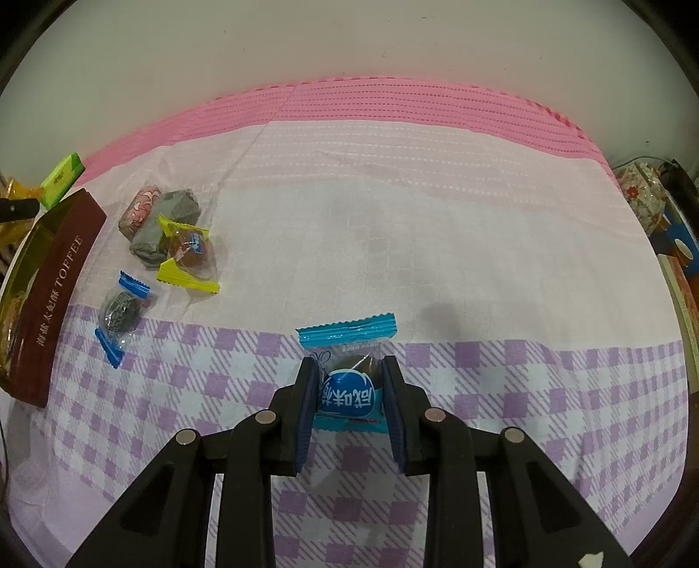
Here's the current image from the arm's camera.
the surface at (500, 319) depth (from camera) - 13.5 centimeters.
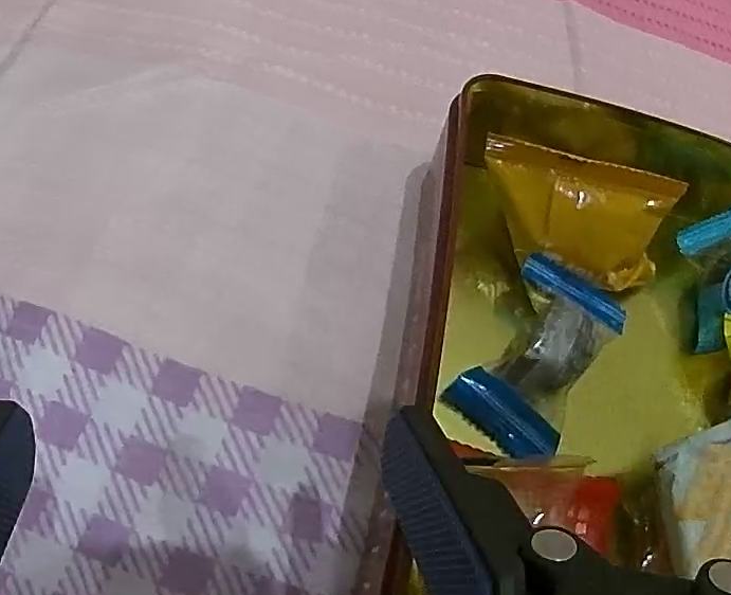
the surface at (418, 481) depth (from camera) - 10.1 centimeters.
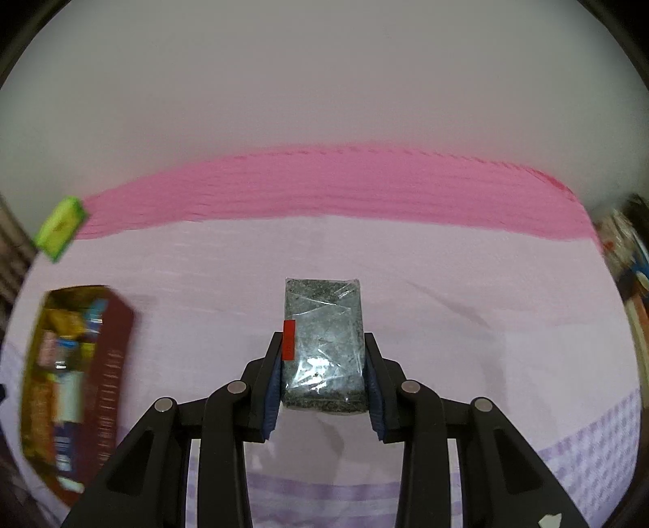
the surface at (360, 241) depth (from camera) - 24.4 centimeters.
